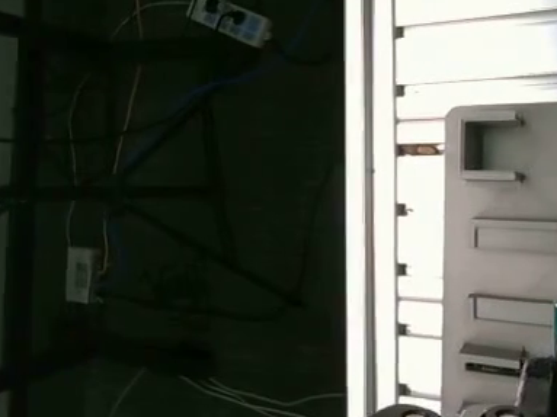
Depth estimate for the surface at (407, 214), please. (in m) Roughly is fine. 0.36 meters
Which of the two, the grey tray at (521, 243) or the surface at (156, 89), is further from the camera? the surface at (156, 89)
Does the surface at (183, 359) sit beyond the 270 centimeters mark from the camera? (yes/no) no
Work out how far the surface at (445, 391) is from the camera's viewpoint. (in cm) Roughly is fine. 35 centimeters
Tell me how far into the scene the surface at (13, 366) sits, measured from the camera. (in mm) 1694 millimeters
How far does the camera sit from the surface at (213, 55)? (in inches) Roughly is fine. 56 inches
